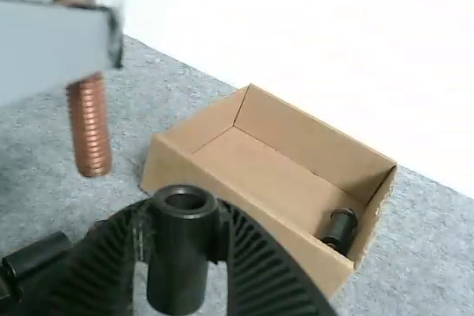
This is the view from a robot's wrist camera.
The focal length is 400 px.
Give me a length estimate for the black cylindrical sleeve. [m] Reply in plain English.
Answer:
Measured along its longest side, the black cylindrical sleeve is about 0.039 metres.
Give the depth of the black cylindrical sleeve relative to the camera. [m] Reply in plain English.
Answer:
The z-distance from the camera to the black cylindrical sleeve is 0.108 metres.
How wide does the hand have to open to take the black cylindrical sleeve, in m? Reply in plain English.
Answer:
From the image, the width of the black cylindrical sleeve is estimated at 0.016 metres.
